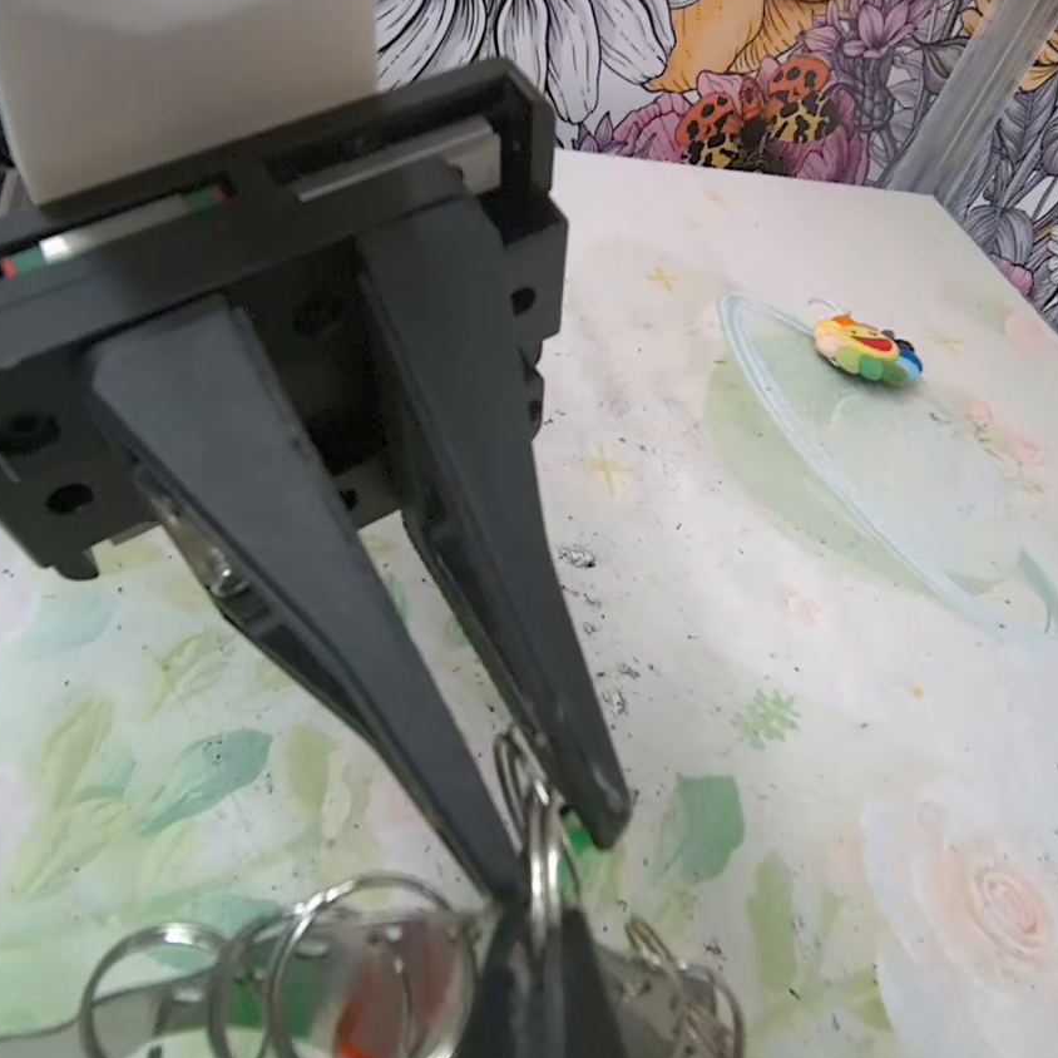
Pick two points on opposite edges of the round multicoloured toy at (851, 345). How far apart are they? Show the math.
Real size: about 7.1 cm
Endpoints: (814, 331), (920, 373)
Size in pixels = sqrt((920 - 814)^2 + (373 - 331)^2) = 114 px
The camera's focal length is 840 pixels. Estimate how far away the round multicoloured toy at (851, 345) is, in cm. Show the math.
Depth = focal length * real size / size in pixels = 840 * 7.1 / 114 = 52.3 cm
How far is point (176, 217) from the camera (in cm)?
11.8
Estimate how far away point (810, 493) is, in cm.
46.7
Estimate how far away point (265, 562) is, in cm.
10.3
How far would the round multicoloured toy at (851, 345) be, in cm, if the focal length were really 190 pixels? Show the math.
Depth = focal length * real size / size in pixels = 190 * 7.1 / 114 = 11.8 cm
